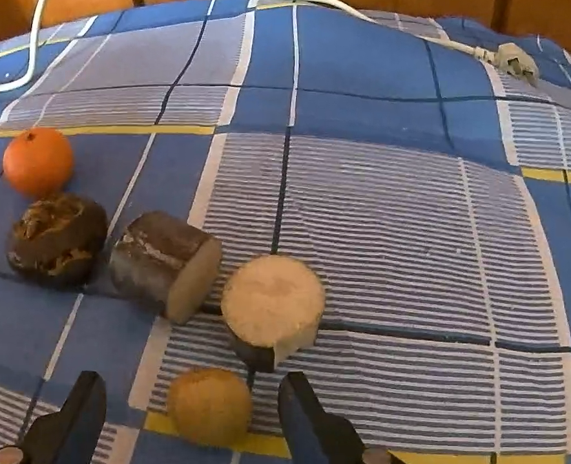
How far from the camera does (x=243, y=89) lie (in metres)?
0.245

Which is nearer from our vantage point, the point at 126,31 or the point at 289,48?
the point at 289,48

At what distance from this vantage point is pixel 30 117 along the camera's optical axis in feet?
0.775

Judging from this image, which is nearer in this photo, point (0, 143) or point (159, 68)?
point (0, 143)

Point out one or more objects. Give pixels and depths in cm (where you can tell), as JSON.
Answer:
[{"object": "small yellowish fruit", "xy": [208, 404], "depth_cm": 10.6}, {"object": "dark wrinkled fruit", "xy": [55, 240], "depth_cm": 14.2}, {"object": "mandarin", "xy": [38, 162], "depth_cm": 16.9}, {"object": "loose plug", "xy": [515, 62]}, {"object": "pale cut round", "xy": [273, 311], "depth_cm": 12.5}]

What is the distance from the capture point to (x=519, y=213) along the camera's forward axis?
185 mm

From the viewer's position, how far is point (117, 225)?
0.176 metres

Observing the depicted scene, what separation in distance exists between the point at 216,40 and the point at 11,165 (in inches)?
7.53

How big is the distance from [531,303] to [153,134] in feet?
0.712

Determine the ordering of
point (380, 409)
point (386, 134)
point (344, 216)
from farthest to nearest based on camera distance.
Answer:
1. point (386, 134)
2. point (344, 216)
3. point (380, 409)

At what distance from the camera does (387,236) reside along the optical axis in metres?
0.174

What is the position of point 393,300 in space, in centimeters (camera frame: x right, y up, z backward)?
(4.4, -2.6, -15.3)

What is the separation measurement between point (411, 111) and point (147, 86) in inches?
6.89

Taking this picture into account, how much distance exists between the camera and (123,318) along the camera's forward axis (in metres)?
0.145

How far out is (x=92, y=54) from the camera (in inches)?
11.56

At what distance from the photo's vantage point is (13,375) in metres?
0.124

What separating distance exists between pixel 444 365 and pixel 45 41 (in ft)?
1.426

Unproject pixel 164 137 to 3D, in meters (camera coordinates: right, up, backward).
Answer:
(-0.067, 0.055, -0.216)
